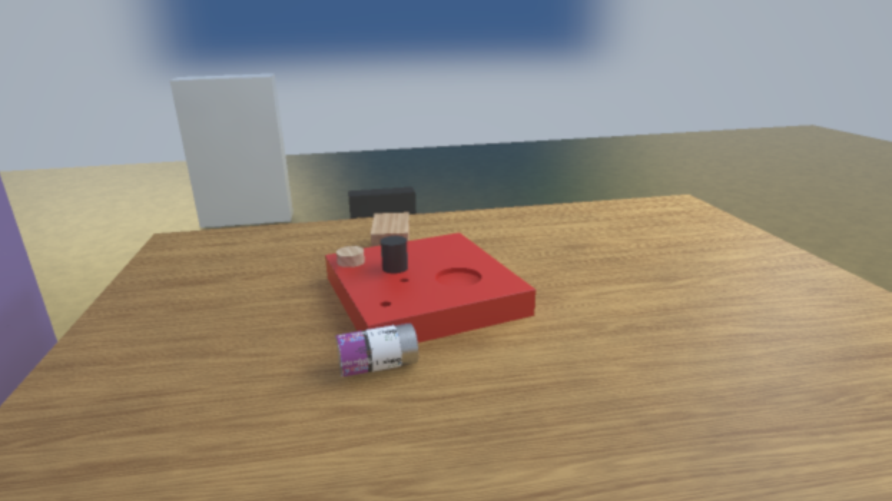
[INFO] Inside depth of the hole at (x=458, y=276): 6 mm
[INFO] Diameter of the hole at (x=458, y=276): 46 mm
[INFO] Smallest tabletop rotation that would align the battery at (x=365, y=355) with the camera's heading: 73 degrees
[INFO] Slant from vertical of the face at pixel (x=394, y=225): 90 degrees
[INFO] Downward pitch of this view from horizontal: 22 degrees
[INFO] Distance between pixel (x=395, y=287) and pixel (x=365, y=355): 110 mm
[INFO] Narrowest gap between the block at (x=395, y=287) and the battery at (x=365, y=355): 4 mm
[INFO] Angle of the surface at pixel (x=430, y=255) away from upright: 90 degrees
